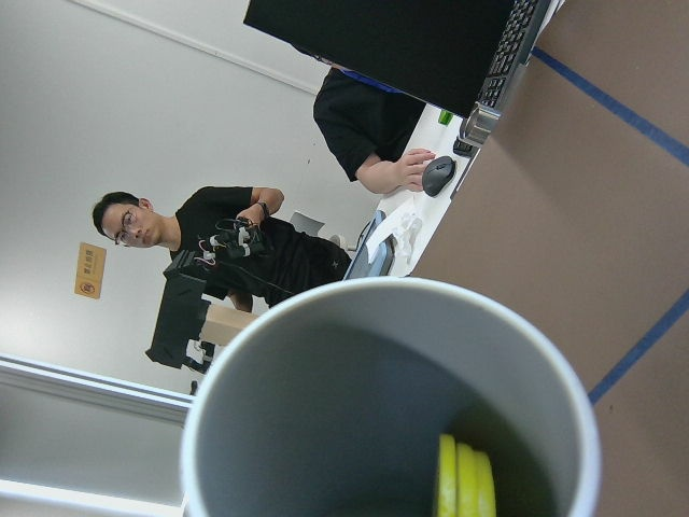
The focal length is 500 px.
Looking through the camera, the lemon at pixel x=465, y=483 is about 11 cm away.
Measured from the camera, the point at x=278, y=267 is 186 cm away.
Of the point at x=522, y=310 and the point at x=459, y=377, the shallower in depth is the point at x=459, y=377.
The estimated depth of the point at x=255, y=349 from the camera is 12 cm.
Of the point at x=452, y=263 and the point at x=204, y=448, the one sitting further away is the point at x=452, y=263.
